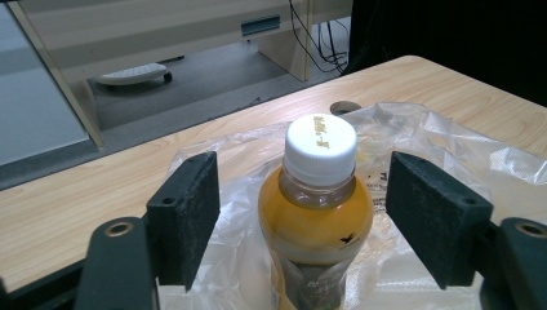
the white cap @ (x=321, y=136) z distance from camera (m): 0.114
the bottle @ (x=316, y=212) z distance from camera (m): 0.122
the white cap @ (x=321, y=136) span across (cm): 2.8
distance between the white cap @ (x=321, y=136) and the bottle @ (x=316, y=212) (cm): 3.4
